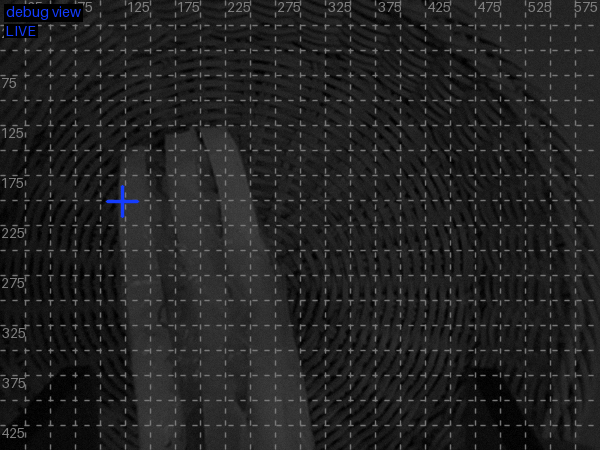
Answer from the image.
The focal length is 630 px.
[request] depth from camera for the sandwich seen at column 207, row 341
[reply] Approximately 20 cm.
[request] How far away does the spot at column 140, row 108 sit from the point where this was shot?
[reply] Looks like 27 cm.
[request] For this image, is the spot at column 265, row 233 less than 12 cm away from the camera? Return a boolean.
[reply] False
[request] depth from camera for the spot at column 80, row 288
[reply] The depth is 29 cm.
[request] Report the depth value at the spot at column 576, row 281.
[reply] The camera is 23 cm from the spot at column 576, row 281.
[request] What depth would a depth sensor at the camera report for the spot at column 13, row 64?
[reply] About 25 cm.
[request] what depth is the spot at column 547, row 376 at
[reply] 25 cm, roughly.
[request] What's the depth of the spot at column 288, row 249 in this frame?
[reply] Somewhere near 28 cm.
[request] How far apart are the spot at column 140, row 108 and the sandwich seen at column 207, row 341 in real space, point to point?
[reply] Approximately 12 cm.
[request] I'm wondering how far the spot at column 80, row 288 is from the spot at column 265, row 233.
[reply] My estimate is 9 cm.
